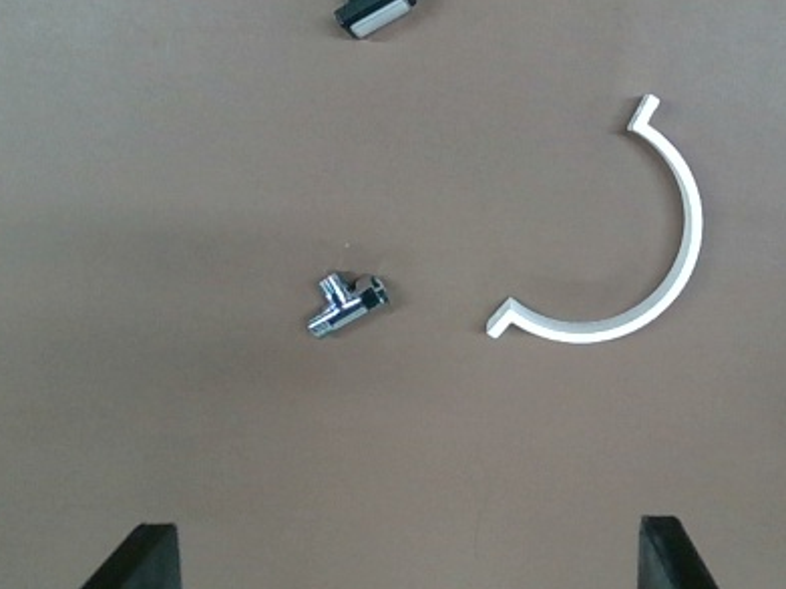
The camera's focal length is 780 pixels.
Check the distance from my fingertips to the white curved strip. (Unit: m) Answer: 0.374
